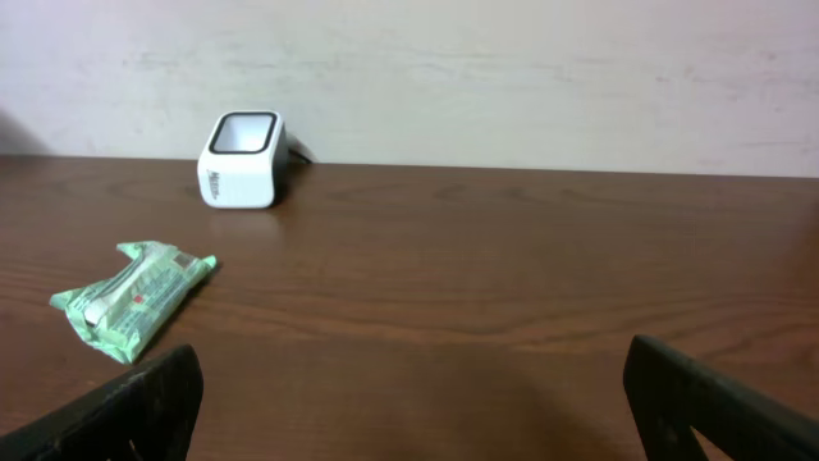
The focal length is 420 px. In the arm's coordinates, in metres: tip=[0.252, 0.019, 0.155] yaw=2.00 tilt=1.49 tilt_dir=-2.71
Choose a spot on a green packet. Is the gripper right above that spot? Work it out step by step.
Green packet: at (118, 309)
Going straight down, the gripper lands: below the image
Error right in the image ≈ -0.209 m
Error up in the image ≈ 0.163 m
Image right, in the arm's axes = (cos(yaw), sin(yaw)) = (cos(2.00), sin(2.00)) = (-0.416, 0.909)
Image up, in the arm's axes = (-sin(yaw), cos(yaw)) = (-0.909, -0.416)
Move = error right * image right + error up * image up = -0.209 * (-0.416, 0.909) + 0.163 * (-0.909, -0.416) = (-0.061, -0.258) m
Target = tip + move = (0.252, 0.019) + (-0.061, -0.258) = (0.191, -0.239) m
Length of the move = sqrt((-0.061)^2 + (-0.258)^2) = 0.265 m
Lined up (within 0.02 m)? 0.265 >= 0.02, so no
